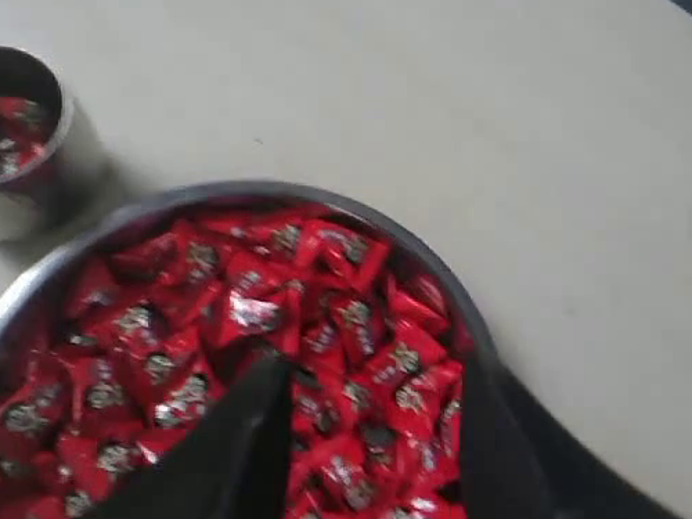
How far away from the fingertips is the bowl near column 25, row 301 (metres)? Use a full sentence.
Measured from the fingertips, the bowl near column 25, row 301 is 0.225m away.
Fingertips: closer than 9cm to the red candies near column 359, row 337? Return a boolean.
false
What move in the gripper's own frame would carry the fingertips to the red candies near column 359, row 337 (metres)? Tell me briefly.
You'd move 0.008m left, 0.091m down and 0.181m forward.
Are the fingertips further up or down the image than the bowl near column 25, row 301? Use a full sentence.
The fingertips are further down in the image.
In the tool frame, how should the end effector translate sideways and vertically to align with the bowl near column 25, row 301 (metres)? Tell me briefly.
Move the gripper 0.147m left and 0.060m down.
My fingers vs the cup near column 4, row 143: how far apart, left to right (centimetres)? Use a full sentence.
Laterally, the cup near column 4, row 143 lies away from the gripper tips by 16.6cm left.
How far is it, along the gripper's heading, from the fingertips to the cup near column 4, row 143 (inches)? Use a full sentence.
Only counting the approach direction, the cup near column 4, row 143 is forward of the fingertip plane by 7.9in.
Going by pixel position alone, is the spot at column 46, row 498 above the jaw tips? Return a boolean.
False.
